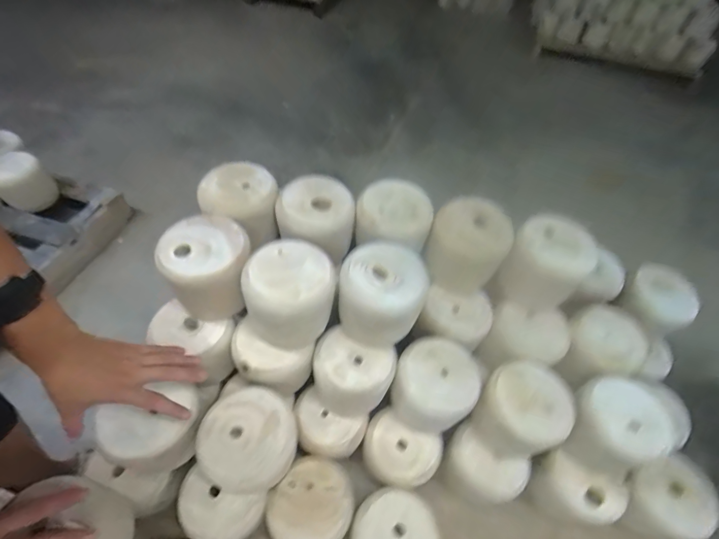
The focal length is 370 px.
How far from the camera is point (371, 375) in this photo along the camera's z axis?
0.57 m

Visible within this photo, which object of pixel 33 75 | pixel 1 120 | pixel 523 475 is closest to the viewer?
pixel 523 475

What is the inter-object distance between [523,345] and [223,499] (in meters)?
0.58

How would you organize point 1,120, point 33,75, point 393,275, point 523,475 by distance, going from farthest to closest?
point 33,75, point 1,120, point 523,475, point 393,275

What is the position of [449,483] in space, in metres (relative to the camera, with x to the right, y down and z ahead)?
(0.170, 0.404, 0.695)

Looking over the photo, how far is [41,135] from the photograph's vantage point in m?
1.45

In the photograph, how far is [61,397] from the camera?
1.403 ft

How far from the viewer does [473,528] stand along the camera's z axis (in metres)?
0.66

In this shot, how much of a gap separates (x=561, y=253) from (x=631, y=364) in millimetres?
236

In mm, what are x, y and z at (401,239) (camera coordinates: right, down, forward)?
(71, -51, 619)

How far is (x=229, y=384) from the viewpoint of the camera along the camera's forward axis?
0.68 metres

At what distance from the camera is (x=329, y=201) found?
630 mm

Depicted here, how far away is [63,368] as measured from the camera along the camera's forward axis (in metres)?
0.43

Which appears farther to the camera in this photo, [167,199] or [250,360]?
[167,199]

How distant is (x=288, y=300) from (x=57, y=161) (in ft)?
4.92

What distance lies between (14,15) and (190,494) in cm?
220.5

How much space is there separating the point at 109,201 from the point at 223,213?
727 millimetres

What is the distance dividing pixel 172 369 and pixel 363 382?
27.2 centimetres

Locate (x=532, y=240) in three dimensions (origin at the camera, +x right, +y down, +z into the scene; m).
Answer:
(0.283, -0.048, 0.600)

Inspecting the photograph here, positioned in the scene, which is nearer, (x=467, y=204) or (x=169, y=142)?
(x=467, y=204)

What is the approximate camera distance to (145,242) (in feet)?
3.85

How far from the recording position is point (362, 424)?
26.44 inches

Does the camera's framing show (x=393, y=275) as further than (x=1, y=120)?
No
